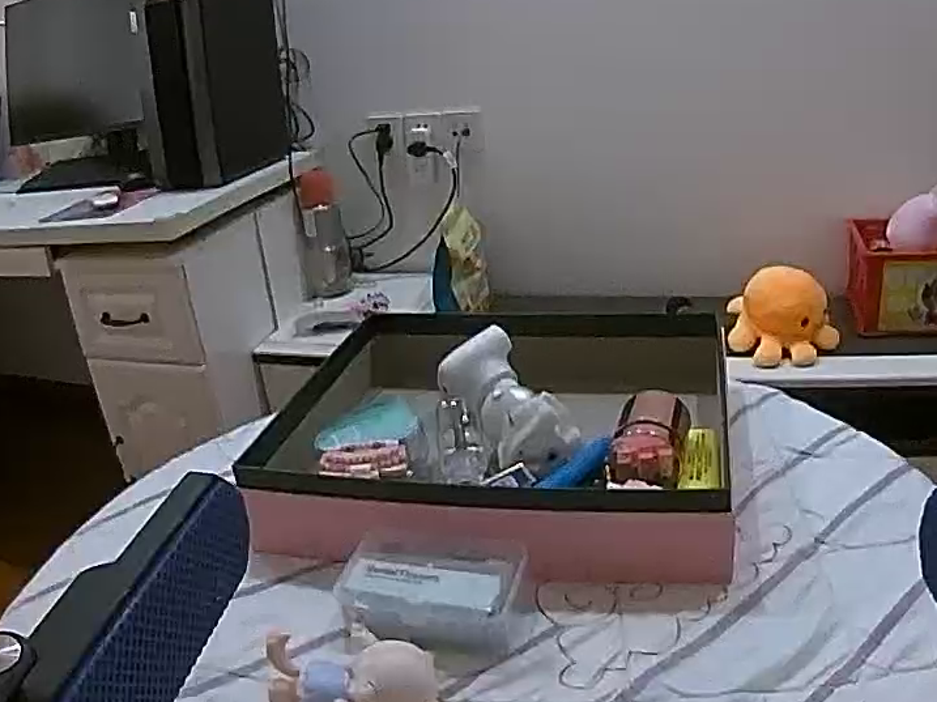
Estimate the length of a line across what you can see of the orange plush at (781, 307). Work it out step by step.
Actual span ≈ 14.9 cm
Edge pixels: (780, 265), (784, 354)
Apparent span = √((784 − 780)² + (354 − 265)²) = 89 px
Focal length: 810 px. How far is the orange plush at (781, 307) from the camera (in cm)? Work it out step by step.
Depth = focal length × actual span ÷ apparent span = 810 × 14.9 ÷ 89 = 135.6 cm
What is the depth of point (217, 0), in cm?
133.6
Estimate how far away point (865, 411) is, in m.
1.26
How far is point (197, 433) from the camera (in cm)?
130.0
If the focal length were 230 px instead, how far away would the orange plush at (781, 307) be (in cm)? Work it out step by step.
Depth = focal length × actual span ÷ apparent span = 230 × 14.9 ÷ 89 = 38.5 cm
